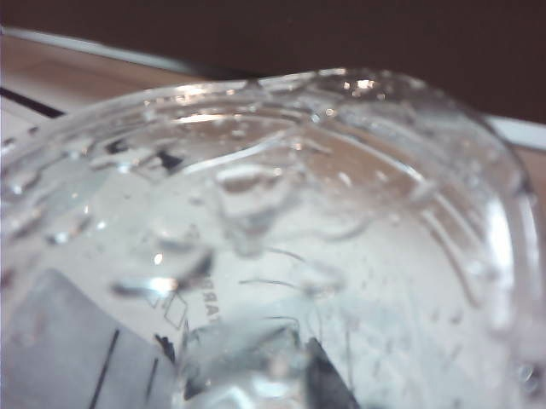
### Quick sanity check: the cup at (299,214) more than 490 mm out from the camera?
no

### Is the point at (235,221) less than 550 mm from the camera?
yes

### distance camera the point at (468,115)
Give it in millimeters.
about 265 mm

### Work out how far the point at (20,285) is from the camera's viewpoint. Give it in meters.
about 0.193 m

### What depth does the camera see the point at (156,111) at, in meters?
about 0.346 m

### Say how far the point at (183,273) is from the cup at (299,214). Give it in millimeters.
about 74 mm

